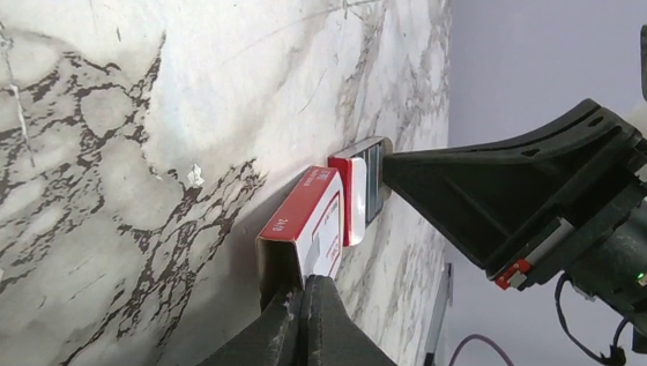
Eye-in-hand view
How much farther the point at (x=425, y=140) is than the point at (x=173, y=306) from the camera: 37.5 cm.
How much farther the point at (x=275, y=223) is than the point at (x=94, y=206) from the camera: 5.3 cm.
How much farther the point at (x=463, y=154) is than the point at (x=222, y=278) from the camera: 13.0 cm.
